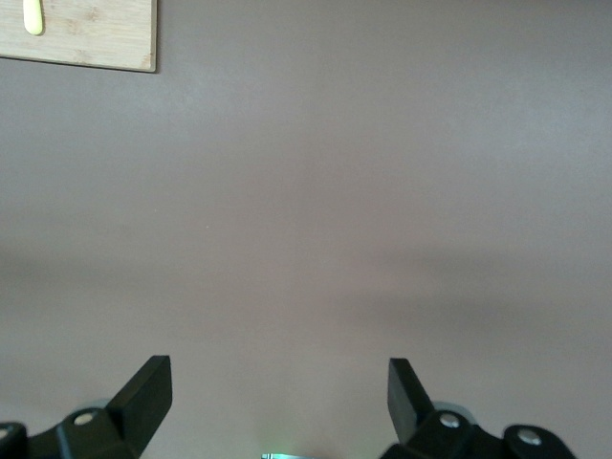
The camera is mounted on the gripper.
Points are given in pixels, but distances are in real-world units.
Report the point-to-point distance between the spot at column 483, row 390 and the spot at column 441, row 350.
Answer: Approx. 0.108 meters
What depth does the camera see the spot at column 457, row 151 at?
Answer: Approx. 0.545 meters
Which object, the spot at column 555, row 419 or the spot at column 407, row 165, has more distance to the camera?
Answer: The spot at column 555, row 419
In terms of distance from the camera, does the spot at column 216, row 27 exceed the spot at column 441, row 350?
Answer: No
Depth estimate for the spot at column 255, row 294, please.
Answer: Approx. 0.600 meters
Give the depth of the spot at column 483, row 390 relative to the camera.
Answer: Approx. 0.628 meters
